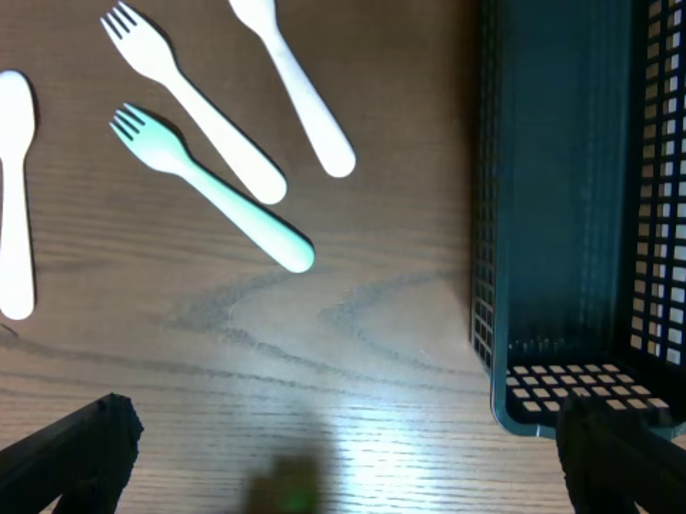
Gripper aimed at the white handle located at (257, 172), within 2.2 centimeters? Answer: no
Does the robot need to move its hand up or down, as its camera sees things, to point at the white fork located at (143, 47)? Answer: up
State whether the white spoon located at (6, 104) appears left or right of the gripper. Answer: left
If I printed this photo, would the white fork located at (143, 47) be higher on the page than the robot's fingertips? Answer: yes
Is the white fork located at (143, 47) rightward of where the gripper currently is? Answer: no
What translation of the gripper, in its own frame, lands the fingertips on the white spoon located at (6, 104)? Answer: left by 21.4 centimeters; up by 3.1 centimeters; forward by 23.5 centimeters
